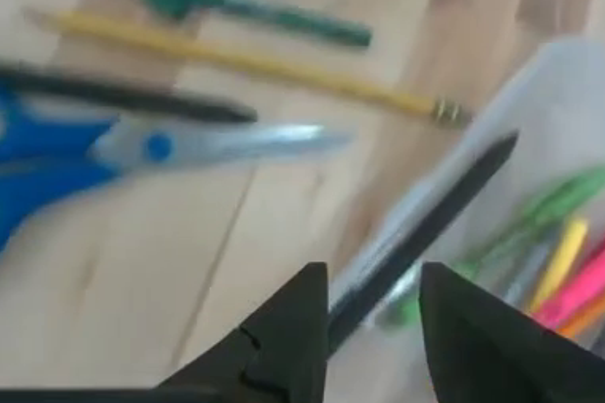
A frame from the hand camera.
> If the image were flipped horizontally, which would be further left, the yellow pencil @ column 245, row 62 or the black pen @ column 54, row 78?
the yellow pencil
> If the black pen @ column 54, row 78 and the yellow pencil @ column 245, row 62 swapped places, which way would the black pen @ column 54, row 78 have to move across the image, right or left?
right
